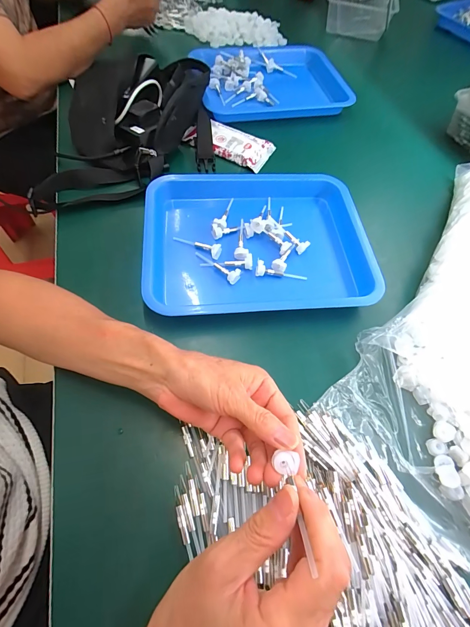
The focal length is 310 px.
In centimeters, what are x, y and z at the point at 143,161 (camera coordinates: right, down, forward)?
(-13.3, -21.9, 44.9)

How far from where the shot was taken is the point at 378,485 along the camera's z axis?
0.914 feet

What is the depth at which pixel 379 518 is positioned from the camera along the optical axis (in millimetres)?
268

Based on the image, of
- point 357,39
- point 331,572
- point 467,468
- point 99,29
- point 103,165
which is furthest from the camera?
point 357,39

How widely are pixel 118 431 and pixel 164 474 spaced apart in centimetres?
5.9

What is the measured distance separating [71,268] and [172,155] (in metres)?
0.243

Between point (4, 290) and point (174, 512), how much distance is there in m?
0.255

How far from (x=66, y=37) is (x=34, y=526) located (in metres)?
0.726

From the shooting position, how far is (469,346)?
35.8cm

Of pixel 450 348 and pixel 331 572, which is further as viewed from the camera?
pixel 450 348

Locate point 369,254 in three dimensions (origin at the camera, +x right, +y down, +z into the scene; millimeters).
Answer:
(171, -74, 396)

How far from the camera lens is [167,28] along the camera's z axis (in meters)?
0.708

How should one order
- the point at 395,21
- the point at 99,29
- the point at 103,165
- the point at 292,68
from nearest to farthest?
1. the point at 103,165
2. the point at 99,29
3. the point at 292,68
4. the point at 395,21

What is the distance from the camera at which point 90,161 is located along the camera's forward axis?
1.487ft

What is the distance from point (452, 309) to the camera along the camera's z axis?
371 millimetres

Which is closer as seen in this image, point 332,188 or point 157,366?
point 157,366

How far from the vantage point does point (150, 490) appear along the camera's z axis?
0.911ft

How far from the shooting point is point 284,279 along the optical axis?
39.6 cm

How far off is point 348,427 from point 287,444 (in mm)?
123

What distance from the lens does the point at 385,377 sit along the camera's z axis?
0.344 meters

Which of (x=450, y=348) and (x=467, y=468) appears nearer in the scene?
(x=467, y=468)

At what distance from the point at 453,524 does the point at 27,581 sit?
0.424 metres

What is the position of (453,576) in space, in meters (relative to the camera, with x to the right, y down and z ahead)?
(0.179, 0.216, 0.256)
